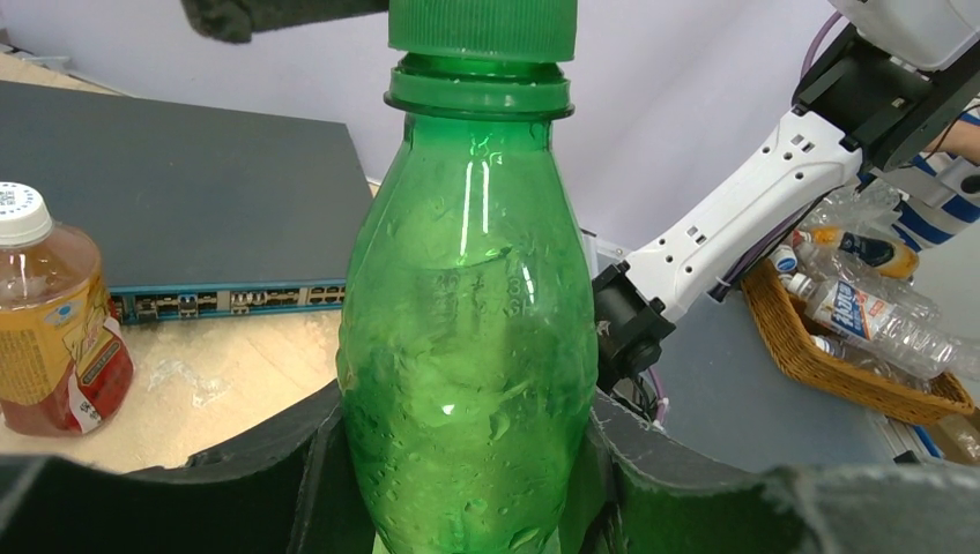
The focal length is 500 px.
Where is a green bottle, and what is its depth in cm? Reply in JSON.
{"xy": [467, 352], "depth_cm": 8.1}
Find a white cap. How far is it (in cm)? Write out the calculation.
Position in the image: (26, 218)
Opposite edges: (26, 186), (26, 244)
Span in the image = 244 - 186 = 58 px
Real span ≈ 3.0 cm
Distance = focal length × real span / span in the image = 500 × 3.0 / 58 = 25.9 cm
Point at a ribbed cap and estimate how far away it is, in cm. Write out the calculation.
Position in the image: (484, 29)
Opposite edges: (390, 31), (576, 31)
Span in the image = 576 - 390 = 186 px
Real span ≈ 2.9 cm
Distance = focal length × real span / span in the image = 500 × 2.9 / 186 = 7.8 cm
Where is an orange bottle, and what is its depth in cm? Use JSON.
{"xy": [66, 364], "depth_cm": 29.7}
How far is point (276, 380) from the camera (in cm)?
42.5
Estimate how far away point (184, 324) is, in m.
0.428
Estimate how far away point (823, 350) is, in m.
0.657
